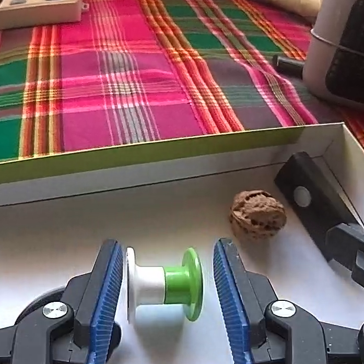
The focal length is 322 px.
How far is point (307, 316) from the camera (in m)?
0.072
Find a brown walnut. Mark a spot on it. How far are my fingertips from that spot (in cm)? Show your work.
Where the fingertips would meet: pixel (164, 249), depth: about 13.1 cm
Brown walnut: pixel (258, 216), depth: about 15.4 cm
Ahead = object depth - fingertip depth = 15.4 - 13.1 = 2.3 cm
Right of the fingertips: about 4.7 cm
Down from the fingertips: about -0.9 cm
Total distance = sqrt(ahead^2 + right^2 + down^2) = sqrt(2.3^2 + 4.7^2 + (-0.9)^2) = 5.3 cm
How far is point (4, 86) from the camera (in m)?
0.232
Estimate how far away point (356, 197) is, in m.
0.192
